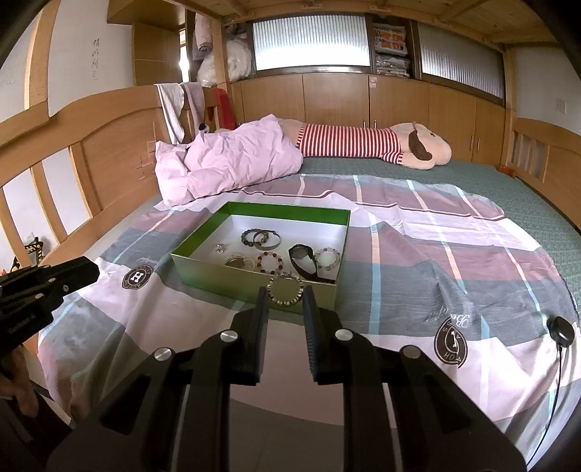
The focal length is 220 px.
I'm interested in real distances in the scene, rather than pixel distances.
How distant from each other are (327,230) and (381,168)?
60.7cm

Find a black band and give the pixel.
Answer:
[302,262]

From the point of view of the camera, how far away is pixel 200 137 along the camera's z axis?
28.70 inches

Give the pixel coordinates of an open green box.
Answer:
(254,287)

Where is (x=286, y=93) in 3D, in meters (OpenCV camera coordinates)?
(-0.005, -0.843, 1.131)

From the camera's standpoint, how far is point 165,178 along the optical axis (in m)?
0.667

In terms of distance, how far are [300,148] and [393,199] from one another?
1.983 feet

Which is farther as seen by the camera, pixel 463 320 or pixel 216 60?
pixel 216 60

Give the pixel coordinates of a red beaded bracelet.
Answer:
(269, 262)

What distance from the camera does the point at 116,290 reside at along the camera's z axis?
1.183ft

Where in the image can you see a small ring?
[218, 248]

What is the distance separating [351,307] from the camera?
1.039 feet

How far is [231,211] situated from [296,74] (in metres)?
1.057

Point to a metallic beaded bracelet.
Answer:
[285, 287]

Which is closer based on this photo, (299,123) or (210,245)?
(210,245)

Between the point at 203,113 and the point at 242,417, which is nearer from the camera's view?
the point at 242,417

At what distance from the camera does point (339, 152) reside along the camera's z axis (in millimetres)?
1031

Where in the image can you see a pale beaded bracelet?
(327, 259)

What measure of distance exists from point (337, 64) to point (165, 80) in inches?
79.75

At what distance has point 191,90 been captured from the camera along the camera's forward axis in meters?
0.801

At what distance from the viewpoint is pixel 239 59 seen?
3.344 feet

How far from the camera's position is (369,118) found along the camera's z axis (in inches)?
43.82

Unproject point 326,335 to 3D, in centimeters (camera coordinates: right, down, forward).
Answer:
(1.5, 3.8, 7.9)
